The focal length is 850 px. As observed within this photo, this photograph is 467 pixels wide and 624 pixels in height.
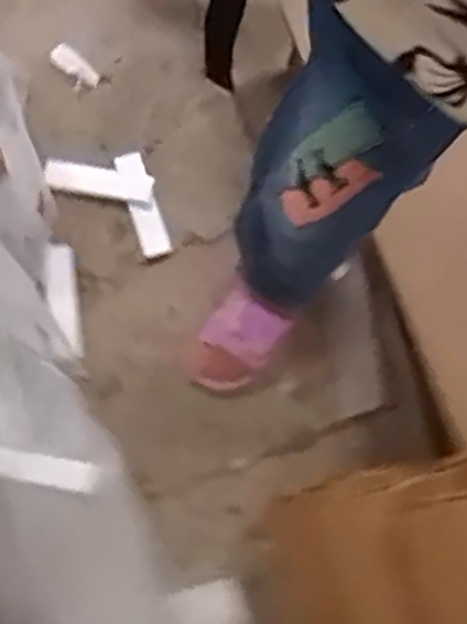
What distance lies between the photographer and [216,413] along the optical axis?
1.191 metres

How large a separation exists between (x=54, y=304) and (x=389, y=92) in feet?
2.099

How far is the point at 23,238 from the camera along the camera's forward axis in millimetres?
1173

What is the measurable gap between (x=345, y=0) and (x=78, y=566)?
84.7 centimetres

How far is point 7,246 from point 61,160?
167 mm

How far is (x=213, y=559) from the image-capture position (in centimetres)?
111.8

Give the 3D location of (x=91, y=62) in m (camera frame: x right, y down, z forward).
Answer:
(-0.230, -0.408, 1.351)

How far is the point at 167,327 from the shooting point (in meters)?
1.210

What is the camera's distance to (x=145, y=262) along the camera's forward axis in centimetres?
122.5

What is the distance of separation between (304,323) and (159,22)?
51.6cm

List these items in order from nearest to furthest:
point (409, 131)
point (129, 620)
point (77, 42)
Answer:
point (409, 131) → point (129, 620) → point (77, 42)

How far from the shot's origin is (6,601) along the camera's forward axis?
103.8 centimetres

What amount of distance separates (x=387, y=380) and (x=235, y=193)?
34.2 centimetres

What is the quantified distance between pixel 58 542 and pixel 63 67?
71.6cm

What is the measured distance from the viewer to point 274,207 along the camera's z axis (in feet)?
2.890

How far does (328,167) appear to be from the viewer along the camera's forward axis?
2.466 ft

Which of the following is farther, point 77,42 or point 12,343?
point 77,42

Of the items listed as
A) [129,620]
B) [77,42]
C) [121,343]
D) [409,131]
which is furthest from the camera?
[77,42]

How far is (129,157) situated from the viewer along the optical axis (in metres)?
1.264

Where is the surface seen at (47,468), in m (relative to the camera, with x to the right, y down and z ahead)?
(-0.240, 0.202, 1.079)

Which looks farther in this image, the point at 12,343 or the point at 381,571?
the point at 12,343

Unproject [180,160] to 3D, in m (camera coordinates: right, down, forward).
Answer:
(-0.081, -0.229, 1.271)

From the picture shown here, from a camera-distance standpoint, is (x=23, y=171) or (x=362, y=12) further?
(x=23, y=171)
